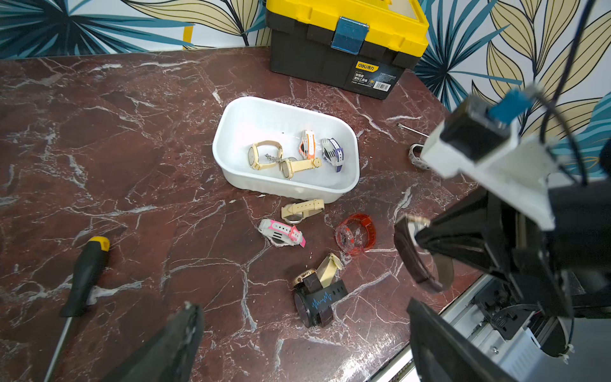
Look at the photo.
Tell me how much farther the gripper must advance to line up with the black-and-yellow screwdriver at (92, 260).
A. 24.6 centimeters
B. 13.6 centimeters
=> B. 13.6 centimeters
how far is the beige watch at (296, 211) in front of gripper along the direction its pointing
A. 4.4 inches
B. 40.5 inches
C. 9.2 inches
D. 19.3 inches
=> C. 9.2 inches
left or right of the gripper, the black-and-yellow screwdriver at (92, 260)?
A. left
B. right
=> A. left
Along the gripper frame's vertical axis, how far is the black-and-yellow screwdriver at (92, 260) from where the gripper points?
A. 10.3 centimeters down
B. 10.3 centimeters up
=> A. 10.3 centimeters down
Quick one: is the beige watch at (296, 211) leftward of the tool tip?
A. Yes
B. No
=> A. Yes
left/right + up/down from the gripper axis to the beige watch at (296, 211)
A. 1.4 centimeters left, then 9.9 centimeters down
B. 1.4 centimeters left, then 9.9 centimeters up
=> A. 1.4 centimeters left, then 9.9 centimeters down
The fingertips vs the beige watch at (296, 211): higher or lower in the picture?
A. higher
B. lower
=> B. lower
